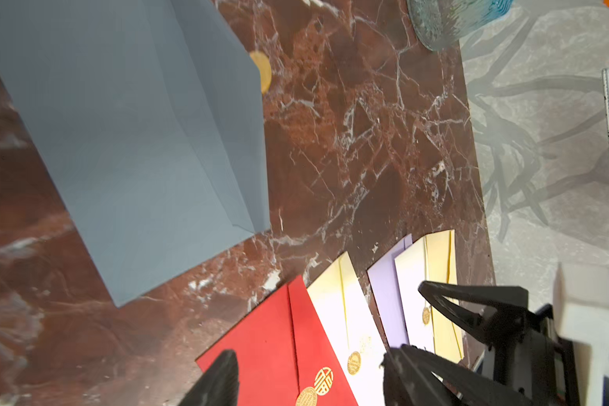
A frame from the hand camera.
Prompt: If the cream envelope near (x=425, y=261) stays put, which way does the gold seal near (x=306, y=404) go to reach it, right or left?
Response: Right

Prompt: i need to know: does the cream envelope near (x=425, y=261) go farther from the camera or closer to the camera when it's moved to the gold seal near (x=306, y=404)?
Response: Closer

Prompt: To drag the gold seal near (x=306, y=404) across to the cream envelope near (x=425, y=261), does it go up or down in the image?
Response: Up

